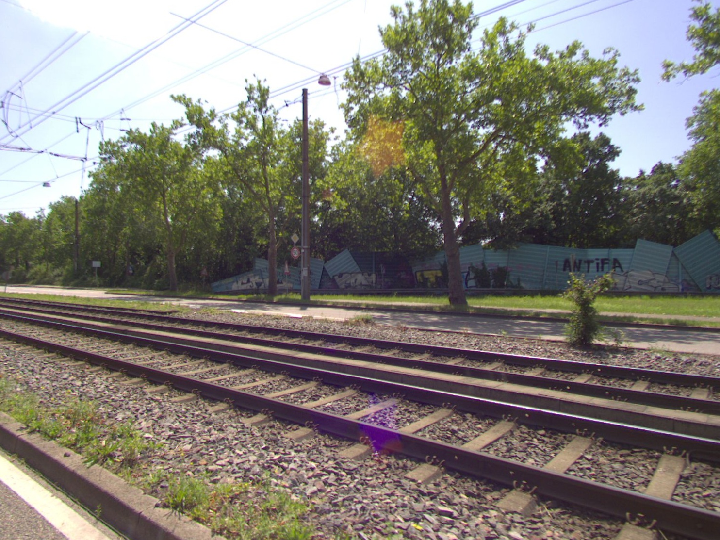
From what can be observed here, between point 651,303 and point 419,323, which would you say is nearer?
point 419,323

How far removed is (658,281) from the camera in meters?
41.0

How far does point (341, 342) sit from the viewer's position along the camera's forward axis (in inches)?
410

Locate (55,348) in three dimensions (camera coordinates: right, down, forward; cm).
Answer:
(-664, 166, 1009)

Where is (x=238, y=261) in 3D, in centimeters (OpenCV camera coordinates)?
(-1369, -91, 5373)

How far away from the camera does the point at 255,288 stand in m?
48.7

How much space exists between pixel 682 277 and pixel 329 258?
30.6 meters

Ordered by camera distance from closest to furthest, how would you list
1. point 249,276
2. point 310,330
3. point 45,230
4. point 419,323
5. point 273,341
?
point 273,341
point 310,330
point 419,323
point 249,276
point 45,230

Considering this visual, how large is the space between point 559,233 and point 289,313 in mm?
32541

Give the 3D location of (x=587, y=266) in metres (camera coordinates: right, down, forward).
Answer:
(19.05, -0.30, 42.27)

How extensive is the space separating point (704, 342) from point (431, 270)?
108 feet

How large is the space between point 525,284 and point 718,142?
686 inches

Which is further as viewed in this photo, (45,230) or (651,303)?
(45,230)

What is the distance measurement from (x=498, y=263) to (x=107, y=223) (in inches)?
1939

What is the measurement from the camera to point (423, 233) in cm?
4239

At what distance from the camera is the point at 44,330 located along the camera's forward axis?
1320 centimetres

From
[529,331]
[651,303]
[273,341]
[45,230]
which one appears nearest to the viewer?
[273,341]

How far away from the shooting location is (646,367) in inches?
321

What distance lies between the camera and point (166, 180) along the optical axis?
102 feet

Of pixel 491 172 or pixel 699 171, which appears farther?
pixel 699 171

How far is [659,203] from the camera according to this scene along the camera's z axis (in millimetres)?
41989

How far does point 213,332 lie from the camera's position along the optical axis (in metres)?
13.1

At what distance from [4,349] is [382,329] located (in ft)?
28.0
